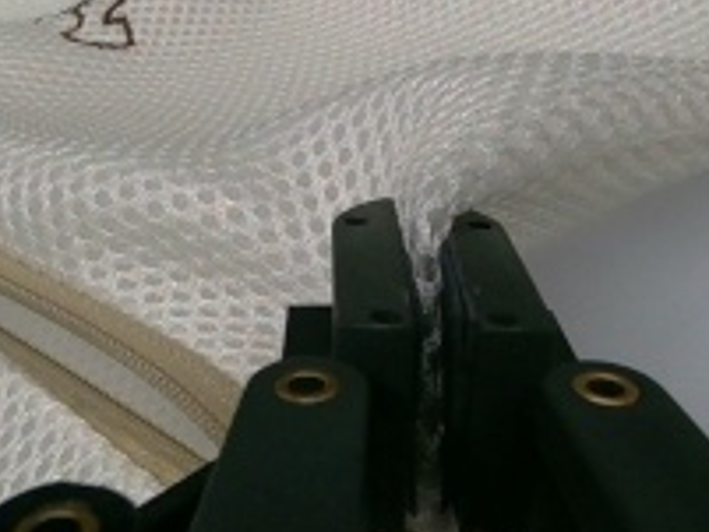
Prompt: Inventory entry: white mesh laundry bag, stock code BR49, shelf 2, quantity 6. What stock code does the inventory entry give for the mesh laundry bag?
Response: BR49

Prompt: In this image, which is closer: the spot at (x=97, y=364) or the spot at (x=287, y=438)? Tell me briefly.
Response: That would be the spot at (x=287, y=438).

Prompt: camera to the zipper seen at (x=1, y=301) distance pls
(in centimeters) Tell me briefly.
Response: It's about 15.3 centimetres away.

Prompt: Could you tell me how far apart the spot at (x=544, y=354) and the zipper seen at (x=1, y=301) really are, in centimeters? Tell me briefly.
Response: The distance is about 11.8 centimetres.

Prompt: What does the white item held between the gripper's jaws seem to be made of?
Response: It seems to be made of a woven or knitted mesh fabric.

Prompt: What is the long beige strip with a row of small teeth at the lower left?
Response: A zipper

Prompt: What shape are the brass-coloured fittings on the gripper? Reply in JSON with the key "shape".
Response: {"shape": "ring"}

Prompt: 7 centimetres — is the spot at (x=622, y=181) closer than that to the camera? (yes/no)
Response: no

